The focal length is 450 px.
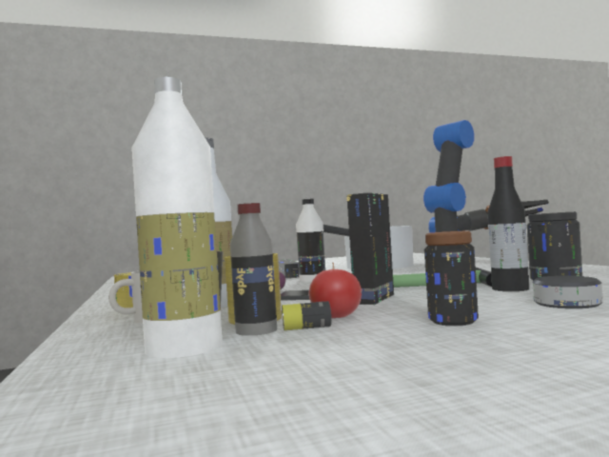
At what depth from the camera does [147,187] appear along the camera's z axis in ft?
1.611

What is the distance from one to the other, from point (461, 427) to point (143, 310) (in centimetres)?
35.7

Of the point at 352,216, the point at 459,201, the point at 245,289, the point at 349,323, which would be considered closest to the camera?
the point at 245,289

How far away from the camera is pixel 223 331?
0.600 m

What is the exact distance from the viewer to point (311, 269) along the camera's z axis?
3.563 ft

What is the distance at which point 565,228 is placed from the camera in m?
0.815

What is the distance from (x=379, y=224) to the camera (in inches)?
29.97

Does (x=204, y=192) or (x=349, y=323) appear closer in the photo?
(x=204, y=192)

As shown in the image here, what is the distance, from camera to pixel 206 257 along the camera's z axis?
1.667 ft

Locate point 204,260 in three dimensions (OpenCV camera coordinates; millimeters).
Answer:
(-112, 35, 506)

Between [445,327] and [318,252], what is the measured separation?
560 mm

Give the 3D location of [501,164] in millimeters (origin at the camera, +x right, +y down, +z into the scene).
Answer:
(340, -111, 784)

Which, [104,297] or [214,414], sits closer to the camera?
[214,414]

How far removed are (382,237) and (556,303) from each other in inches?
10.79

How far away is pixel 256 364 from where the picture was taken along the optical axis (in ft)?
1.467

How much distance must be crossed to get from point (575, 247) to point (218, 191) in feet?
2.123

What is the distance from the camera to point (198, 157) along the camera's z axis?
50.6 cm
